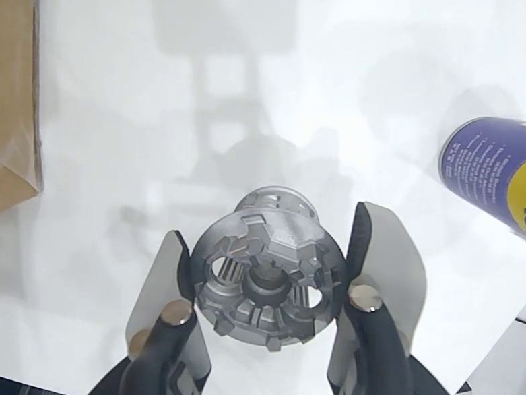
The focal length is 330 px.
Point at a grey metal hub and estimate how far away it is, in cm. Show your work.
Position in the image: (255, 282)
Opposite edges: (226, 216), (313, 335)
Size in the image = sqrt((313 - 226)^2 + (335 - 216)^2) = 147 px
Real size: about 5.1 cm
Depth = focal length * real size / size in the image = 330 * 5.1 / 147 = 11.4 cm
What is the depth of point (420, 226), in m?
0.199
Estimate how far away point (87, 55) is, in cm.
16.0
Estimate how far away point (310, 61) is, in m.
0.162
